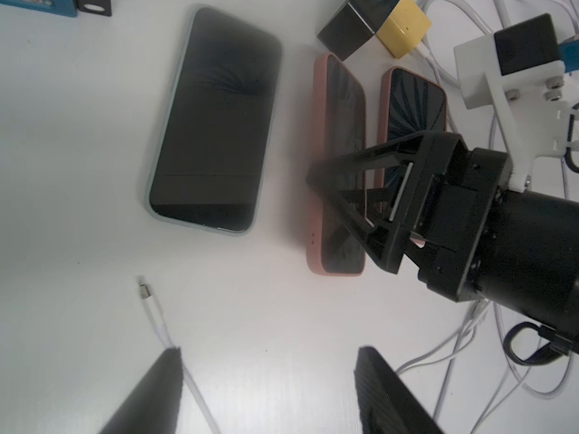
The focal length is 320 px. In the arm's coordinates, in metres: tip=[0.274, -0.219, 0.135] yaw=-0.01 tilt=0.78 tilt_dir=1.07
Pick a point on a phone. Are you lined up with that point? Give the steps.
Phone: at (213, 119)
Where the gripper would land if it went straight down: (187, 301)
Offset right in the picture ~ 0.009 m
Offset up in the picture ~ 0.112 m
Picture right, in the arm's axes = (cos(yaw), sin(yaw)) = (cos(-0.01), sin(-0.01)) = (1.000, -0.010)
Picture up, in the arm's axes = (-sin(yaw), cos(yaw)) = (0.010, 1.000)
Move = offset right * picture right + offset up * picture up = 0.009 * (1.000, -0.010) + 0.112 * (0.010, 1.000) = (0.010, 0.112) m
New position = tip + move = (0.274, -0.219) + (0.010, 0.112) = (0.284, -0.107) m
Distance to move = sqrt(0.010**2 + 0.112**2) = 0.112 m
Lined up (within 0.02 m)? 0.112 >= 0.02, so no
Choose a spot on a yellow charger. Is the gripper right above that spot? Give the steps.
Yellow charger: at (403, 26)
Where the gripper would land if it went straight down: (187, 301)
Offset right in the picture ~ 0.174 m
Offset up in the picture ~ 0.214 m
Picture right, in the arm's axes = (cos(yaw), sin(yaw)) = (cos(-0.01), sin(-0.01)) = (1.000, -0.010)
Picture up, in the arm's axes = (-sin(yaw), cos(yaw)) = (0.010, 1.000)
Move = offset right * picture right + offset up * picture up = 0.174 * (1.000, -0.010) + 0.214 * (0.010, 1.000) = (0.176, 0.212) m
New position = tip + move = (0.274, -0.219) + (0.176, 0.212) = (0.450, -0.007) m
Distance to move = sqrt(0.176**2 + 0.212**2) = 0.276 m
Lined up (within 0.02 m)? 0.276 >= 0.02, so no
